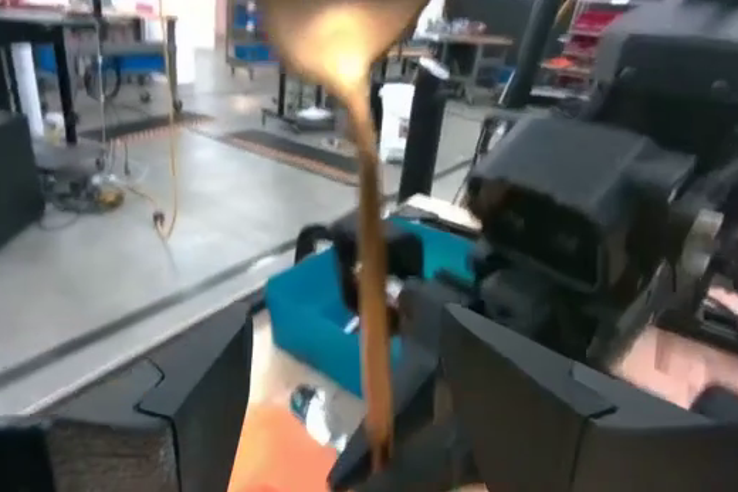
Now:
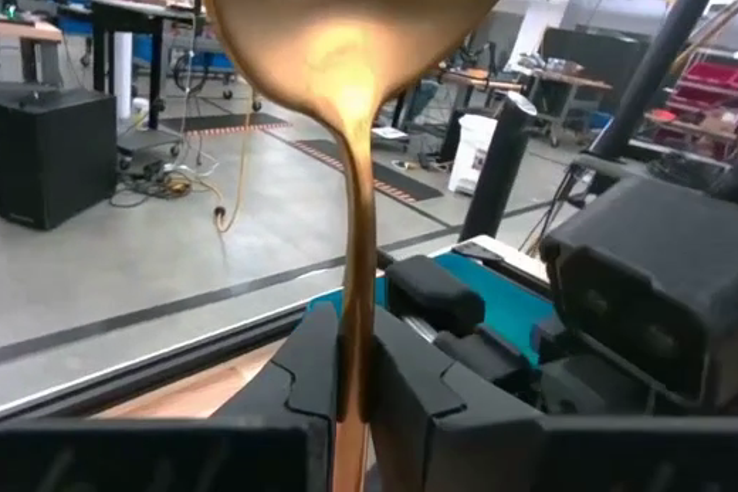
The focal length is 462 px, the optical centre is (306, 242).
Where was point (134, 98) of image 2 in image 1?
[45, 114]
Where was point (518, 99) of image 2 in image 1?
[430, 65]
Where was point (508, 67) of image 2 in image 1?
[417, 35]
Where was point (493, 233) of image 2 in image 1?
[427, 190]
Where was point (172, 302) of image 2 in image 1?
[124, 315]
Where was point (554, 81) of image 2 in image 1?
[460, 43]
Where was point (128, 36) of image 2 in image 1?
[27, 49]
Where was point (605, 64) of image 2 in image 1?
[504, 22]
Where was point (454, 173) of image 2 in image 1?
[383, 144]
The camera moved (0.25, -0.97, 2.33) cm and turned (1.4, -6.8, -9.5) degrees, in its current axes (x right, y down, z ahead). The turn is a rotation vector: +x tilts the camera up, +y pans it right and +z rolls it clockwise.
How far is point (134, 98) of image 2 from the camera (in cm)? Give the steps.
In image 1: (45, 114)
Lens distortion: small
Corrected for the turn = (45, 114) rotated by (-1.4, 6.8, 9.5) degrees = (136, 98)
Shift in x = 136 - 134 = 2 px, too small to triangulate
Depth by eye: about 361.3 cm
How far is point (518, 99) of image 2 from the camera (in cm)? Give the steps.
In image 1: (430, 65)
Lens distortion: small
Corrected for the turn = (430, 65) rotated by (-1.4, 6.8, 9.5) degrees = (518, 99)
Shift in x = 518 - 518 = 0 px, too small to triangulate
Depth by eye: about 173.7 cm
